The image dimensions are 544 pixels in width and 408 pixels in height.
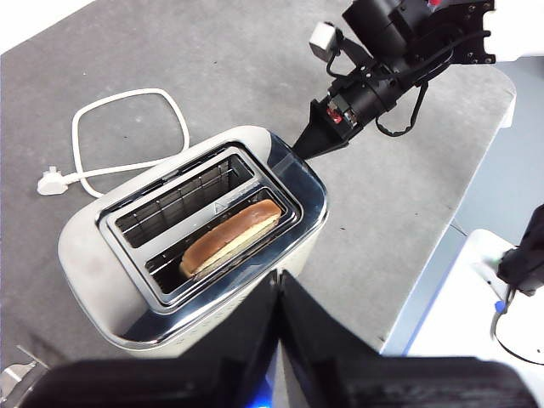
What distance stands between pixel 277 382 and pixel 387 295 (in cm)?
19.1

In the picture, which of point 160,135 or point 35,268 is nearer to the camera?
point 35,268

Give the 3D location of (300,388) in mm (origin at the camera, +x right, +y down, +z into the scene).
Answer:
(5, 40, 85)

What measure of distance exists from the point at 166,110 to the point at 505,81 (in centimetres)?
66.9

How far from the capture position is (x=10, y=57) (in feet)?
2.228

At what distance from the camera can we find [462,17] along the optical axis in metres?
0.362

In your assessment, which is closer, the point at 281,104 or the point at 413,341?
the point at 413,341

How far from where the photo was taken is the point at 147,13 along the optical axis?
2.531 ft

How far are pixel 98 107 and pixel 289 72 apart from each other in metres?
0.345

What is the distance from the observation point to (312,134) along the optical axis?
0.475 meters

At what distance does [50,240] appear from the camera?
530 millimetres

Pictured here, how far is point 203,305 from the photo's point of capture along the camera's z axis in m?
0.327

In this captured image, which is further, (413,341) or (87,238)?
(413,341)

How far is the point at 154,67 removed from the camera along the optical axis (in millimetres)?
703

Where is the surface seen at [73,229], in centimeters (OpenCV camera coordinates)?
(-18.4, 2.2, 34.9)

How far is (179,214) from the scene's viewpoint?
0.436 meters

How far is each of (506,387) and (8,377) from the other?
55.0cm

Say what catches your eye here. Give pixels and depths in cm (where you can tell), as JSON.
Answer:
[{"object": "white power cord", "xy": [126, 94]}, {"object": "toaster", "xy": [94, 280], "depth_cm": 33.0}]
